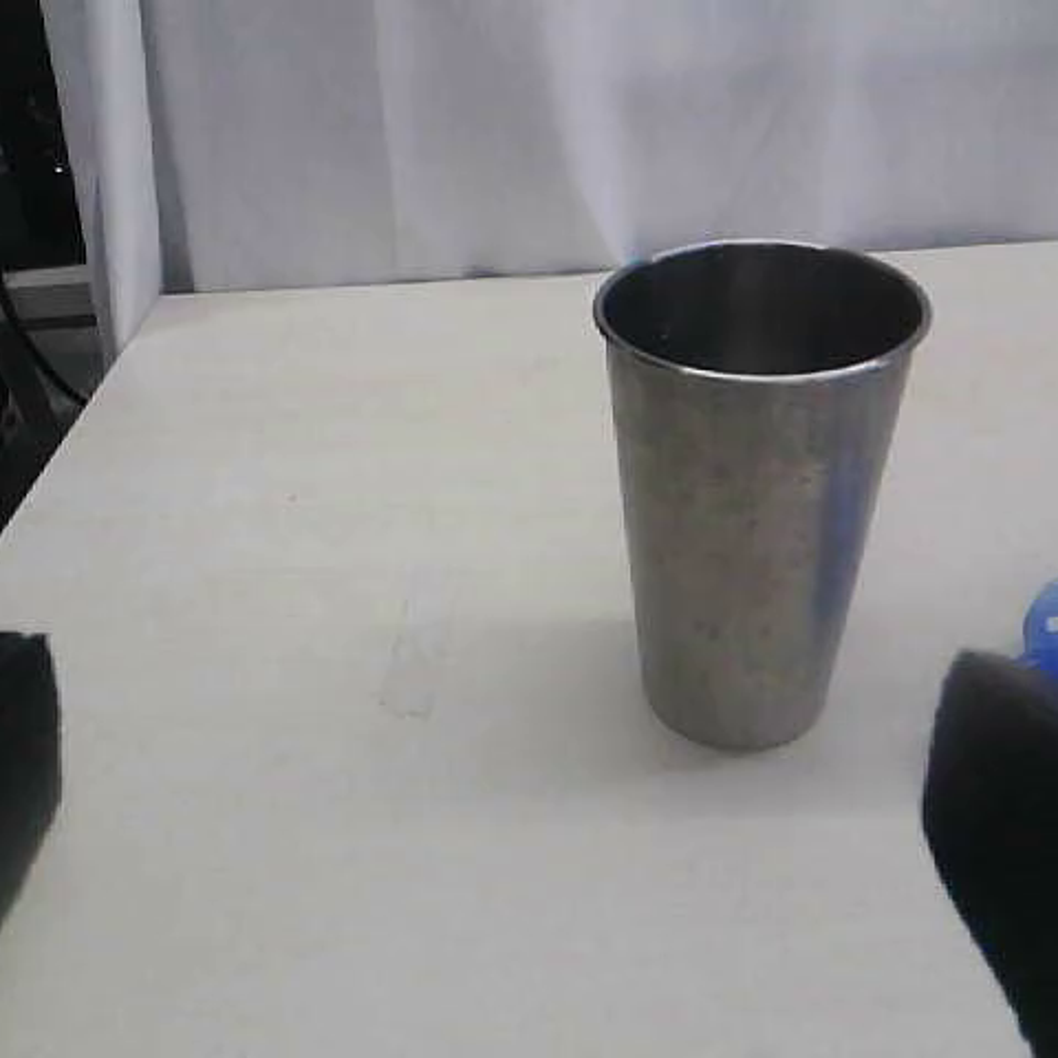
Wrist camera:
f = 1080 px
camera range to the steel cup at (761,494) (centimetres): 28
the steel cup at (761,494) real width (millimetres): 74
